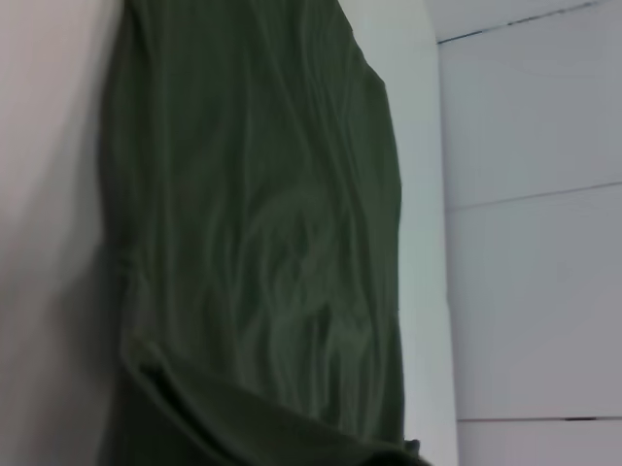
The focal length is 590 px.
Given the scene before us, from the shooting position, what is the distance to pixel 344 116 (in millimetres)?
593

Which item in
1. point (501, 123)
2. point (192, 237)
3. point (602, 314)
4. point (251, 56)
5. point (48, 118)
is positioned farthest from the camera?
point (501, 123)

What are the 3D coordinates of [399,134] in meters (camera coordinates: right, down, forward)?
(0.133, -0.144, 0.827)

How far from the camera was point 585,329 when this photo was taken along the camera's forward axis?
93.3 centimetres

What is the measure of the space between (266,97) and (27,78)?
213 millimetres

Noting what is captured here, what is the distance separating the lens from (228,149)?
35.7 cm

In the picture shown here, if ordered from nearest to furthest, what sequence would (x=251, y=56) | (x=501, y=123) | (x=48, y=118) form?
(x=48, y=118)
(x=251, y=56)
(x=501, y=123)

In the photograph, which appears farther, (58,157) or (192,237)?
(192,237)

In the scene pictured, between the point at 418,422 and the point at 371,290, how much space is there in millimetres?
226

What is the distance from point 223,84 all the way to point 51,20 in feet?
0.435

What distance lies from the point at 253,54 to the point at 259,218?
118 millimetres

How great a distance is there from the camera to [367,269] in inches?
22.89

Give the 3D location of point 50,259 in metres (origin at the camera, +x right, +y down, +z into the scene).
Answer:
(-0.096, 0.008, 0.224)

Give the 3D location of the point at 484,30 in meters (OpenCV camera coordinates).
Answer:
(0.367, -0.423, 1.222)

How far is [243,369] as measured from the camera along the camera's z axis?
1.075 ft

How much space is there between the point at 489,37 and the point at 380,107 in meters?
0.629

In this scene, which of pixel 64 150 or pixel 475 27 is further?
pixel 475 27

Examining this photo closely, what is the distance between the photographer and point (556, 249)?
100.0 centimetres

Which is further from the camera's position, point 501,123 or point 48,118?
point 501,123

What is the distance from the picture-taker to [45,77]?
0.235 m

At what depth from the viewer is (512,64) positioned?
3.840 ft

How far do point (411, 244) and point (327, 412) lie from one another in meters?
0.409

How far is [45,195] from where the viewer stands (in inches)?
8.93
